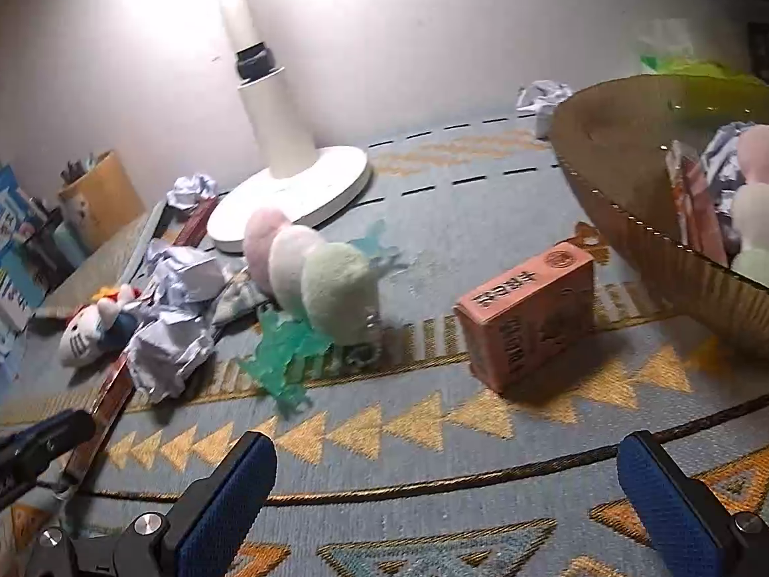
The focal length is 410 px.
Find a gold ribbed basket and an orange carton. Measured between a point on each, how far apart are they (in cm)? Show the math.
Gold ribbed basket: pixel (610, 133), depth ≈ 23.4 cm
Orange carton: pixel (529, 312), depth ≈ 15.0 cm
Gap across the image ≈ 14.2 cm
Depth gap = 23.4 - 15.0 = 8.4 cm
Straight-line distance = sqrt(gap across the image^2 + depth gap^2) = sqrt(14.2^2 + 8.4^2) = 16.5 cm
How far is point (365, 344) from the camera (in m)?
0.202
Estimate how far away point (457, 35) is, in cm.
33.7
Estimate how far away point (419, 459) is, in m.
0.154
